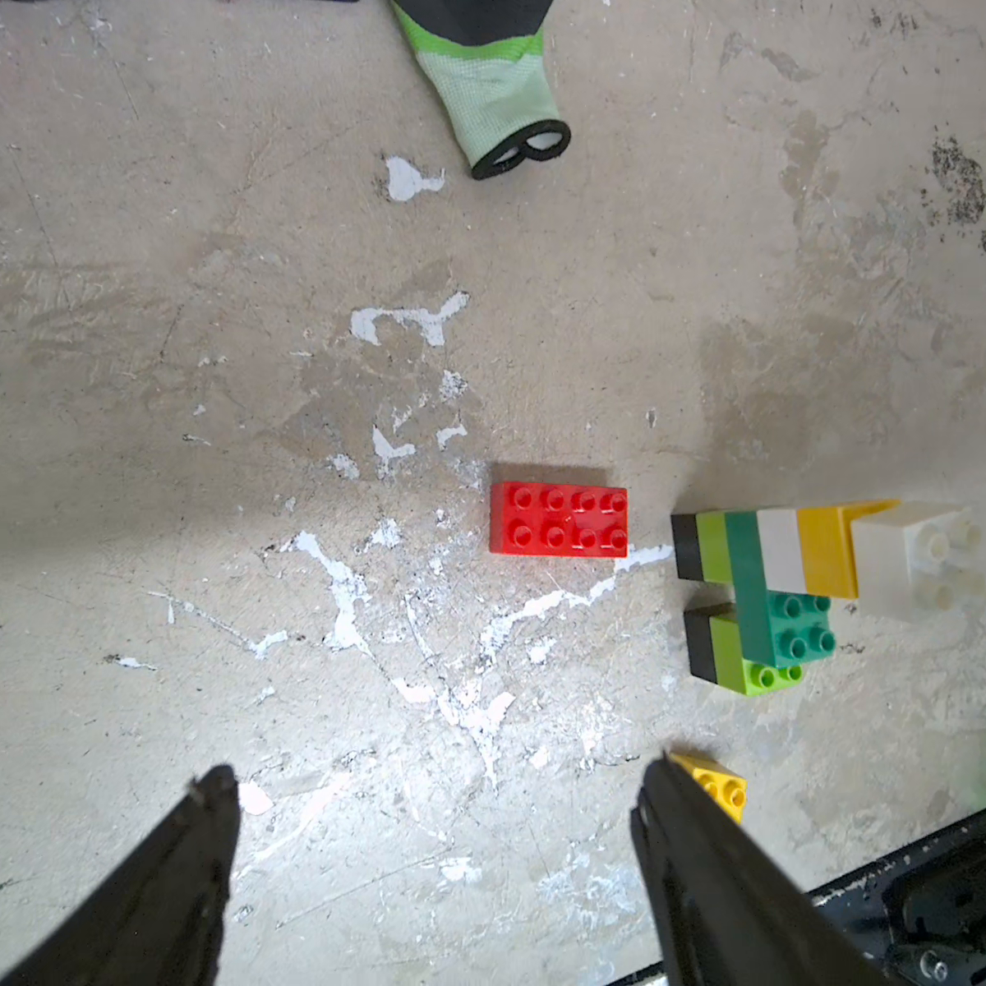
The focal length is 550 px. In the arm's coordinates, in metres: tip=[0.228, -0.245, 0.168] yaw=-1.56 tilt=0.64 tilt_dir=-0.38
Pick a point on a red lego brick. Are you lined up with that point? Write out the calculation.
Red lego brick: at (554, 522)
Going straight down, the gripper lands at: (356, 648)
Gap right in the picture: about 0.088 m
Gap up in the picture: about 0.052 m
Picture right, in the arm's axes = (cos(yaw), sin(yaw)) = (cos(-1.56), sin(-1.56)) = (0.011, -1.000)
Picture up, in the arm's axes = (-sin(yaw), cos(yaw)) = (1.000, 0.011)
Move = gap right * picture right + gap up * picture up = 0.088 * (0.011, -1.000) + 0.052 * (1.000, 0.011) = (0.053, -0.087) m
New position = tip + move = (0.228, -0.245) + (0.053, -0.087) = (0.281, -0.332) m
Length of the move = sqrt(0.053^2 + (-0.087)^2) = 0.102 m
Lined up (within 0.02 m)? 0.102 >= 0.02, so no
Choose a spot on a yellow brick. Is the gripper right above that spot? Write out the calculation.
Yellow brick: at (822, 522)
Going straight down, the gripper lands at: (356, 648)
Gap right in the picture: about 0.166 m
Gap up in the picture: about 0.049 m
Picture right, in the arm's axes = (cos(yaw), sin(yaw)) = (cos(-1.56), sin(-1.56)) = (0.011, -1.000)
Picture up, in the arm's axes = (-sin(yaw), cos(yaw)) = (1.000, 0.011)
Move = gap right * picture right + gap up * picture up = 0.166 * (0.011, -1.000) + 0.049 * (1.000, 0.011) = (0.051, -0.165) m
New position = tip + move = (0.228, -0.245) + (0.051, -0.165) = (0.279, -0.410) m
Length of the move = sqrt(0.051^2 + (-0.165)^2) = 0.173 m
Lined up (within 0.02 m)? 0.173 >= 0.02, so no
